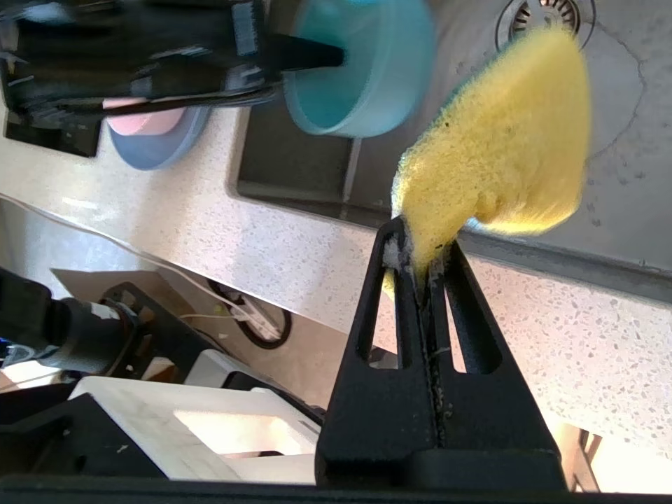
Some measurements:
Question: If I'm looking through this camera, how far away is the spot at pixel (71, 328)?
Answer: approximately 0.561 meters

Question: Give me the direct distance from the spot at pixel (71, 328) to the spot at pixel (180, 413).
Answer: approximately 0.299 meters

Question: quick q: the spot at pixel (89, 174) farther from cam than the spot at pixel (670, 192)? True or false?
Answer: true

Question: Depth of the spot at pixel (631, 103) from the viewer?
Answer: approximately 0.463 meters

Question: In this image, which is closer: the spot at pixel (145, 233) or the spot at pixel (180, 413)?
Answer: the spot at pixel (180, 413)

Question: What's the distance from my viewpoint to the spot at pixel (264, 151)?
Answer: approximately 0.581 meters

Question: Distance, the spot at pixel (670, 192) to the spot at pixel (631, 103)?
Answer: approximately 0.106 meters

